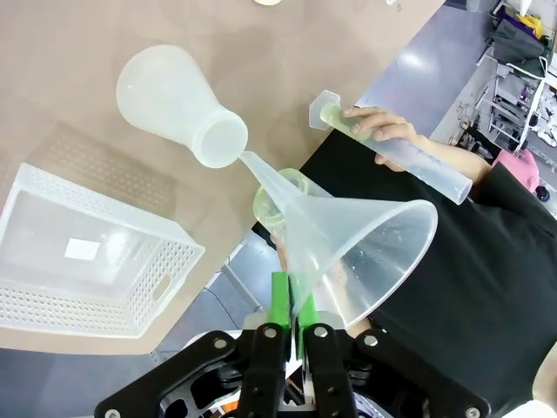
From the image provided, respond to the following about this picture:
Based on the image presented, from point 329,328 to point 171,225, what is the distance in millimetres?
389

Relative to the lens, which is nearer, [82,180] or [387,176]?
[82,180]

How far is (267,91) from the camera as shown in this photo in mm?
450

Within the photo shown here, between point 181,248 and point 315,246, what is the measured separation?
382mm

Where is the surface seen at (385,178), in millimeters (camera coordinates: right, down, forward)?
(189, -66, 547)

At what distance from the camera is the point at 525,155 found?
3.54 meters

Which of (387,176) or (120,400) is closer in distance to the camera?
(120,400)

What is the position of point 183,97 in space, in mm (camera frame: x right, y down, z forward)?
(-83, -99, 249)

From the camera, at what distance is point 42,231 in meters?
0.33

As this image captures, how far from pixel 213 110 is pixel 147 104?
3.67 inches

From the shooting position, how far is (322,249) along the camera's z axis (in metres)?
0.13

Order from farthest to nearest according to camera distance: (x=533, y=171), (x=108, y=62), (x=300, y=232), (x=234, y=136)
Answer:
1. (x=533, y=171)
2. (x=108, y=62)
3. (x=234, y=136)
4. (x=300, y=232)

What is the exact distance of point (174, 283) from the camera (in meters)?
0.47

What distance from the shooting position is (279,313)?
0.392 feet

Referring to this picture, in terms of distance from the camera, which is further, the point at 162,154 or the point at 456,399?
the point at 162,154

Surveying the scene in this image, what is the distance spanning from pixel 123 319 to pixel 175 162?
286 mm

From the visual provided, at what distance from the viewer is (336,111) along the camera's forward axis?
0.44 meters

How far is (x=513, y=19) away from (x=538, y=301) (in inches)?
164.87

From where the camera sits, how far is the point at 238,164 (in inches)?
19.76

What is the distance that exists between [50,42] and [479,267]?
64.9cm

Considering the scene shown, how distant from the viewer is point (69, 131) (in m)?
0.29

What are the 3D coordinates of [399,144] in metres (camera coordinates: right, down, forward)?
(0.159, -0.092, 0.393)

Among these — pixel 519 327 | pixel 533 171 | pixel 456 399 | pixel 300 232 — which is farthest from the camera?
pixel 533 171
